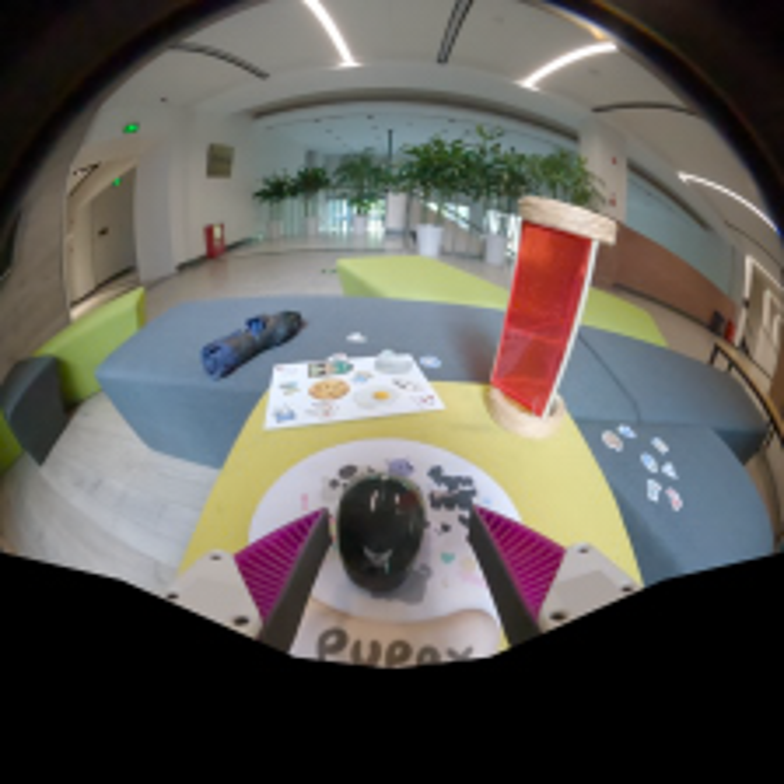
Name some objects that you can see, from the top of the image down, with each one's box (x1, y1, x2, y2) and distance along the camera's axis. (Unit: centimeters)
1. green potted plant: [399, 136, 472, 256]; 292.0 cm
2. green potted plant: [332, 150, 385, 234]; 482.1 cm
3. green potted plant: [290, 168, 332, 234]; 485.9 cm
4. green potted plant: [252, 172, 298, 238]; 488.5 cm
5. red fire extinguisher box: [203, 224, 224, 259]; 394.5 cm
6. green bench: [336, 256, 668, 346]; 105.1 cm
7. small sticker: [273, 406, 294, 424]; 34.4 cm

